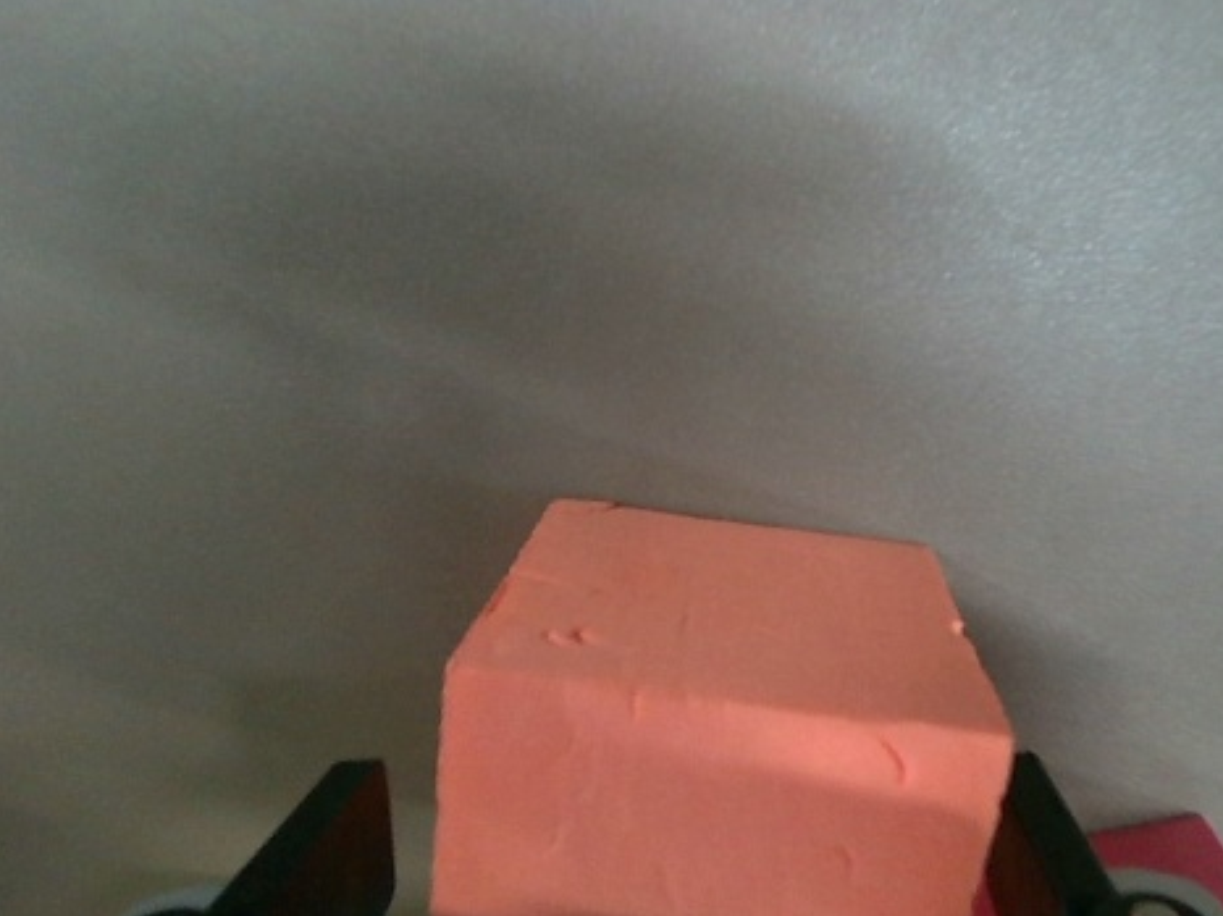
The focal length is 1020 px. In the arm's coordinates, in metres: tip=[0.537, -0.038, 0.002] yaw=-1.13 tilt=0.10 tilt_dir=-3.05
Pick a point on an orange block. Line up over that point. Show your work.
Orange block: pixel (730, 738)
Going straight down, the gripper lands at: (694, 741)
Error right in the image ≈ 0.010 m
Error up in the image ≈ 0.037 m
Image right, in the arm's axes = (cos(yaw), sin(yaw)) = (cos(-1.13), sin(-1.13)) = (0.427, -0.904)
Image up, in the arm's axes = (-sin(yaw), cos(yaw)) = (0.904, 0.427)
Move = error right · image right + error up · image up = 0.010 · (0.427, -0.904) + 0.037 · (0.904, 0.427) = (0.038, 0.007) m
Target = tip + move = (0.537, -0.038) + (0.038, 0.007) = (0.575, -0.031) m
Length of the move = √(0.038² + 0.007²) = 0.039 m
Already lined up (within 0.02 m)? 0.039 ≥ 0.02, so no
